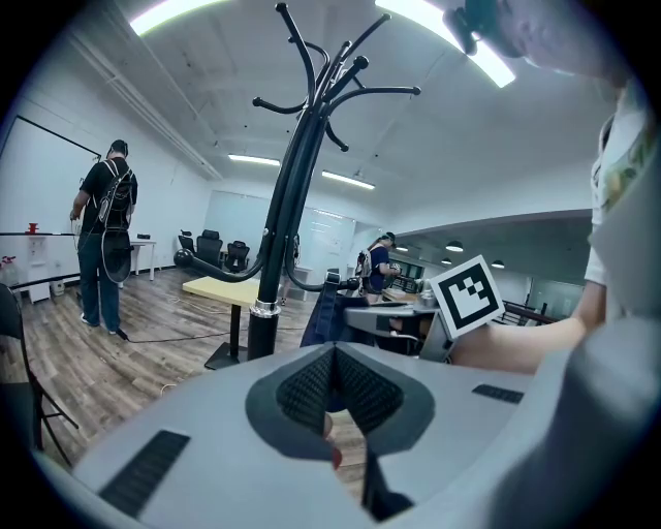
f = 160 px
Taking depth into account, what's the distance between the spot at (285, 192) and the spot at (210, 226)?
approximately 4.85 metres
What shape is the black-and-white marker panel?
Square
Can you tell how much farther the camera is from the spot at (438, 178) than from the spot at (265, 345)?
approximately 2.49 metres
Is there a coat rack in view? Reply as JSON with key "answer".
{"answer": "yes"}
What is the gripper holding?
Nothing clearly visible
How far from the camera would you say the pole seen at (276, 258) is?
approximately 0.23 metres
